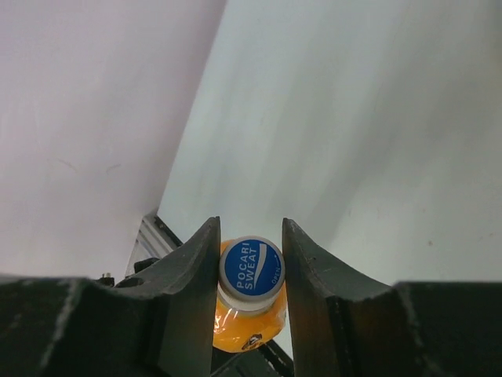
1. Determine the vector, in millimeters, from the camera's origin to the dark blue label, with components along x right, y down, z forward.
(0, 32, 128)
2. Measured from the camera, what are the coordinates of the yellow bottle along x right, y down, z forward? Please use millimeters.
(-2, 57, 140)
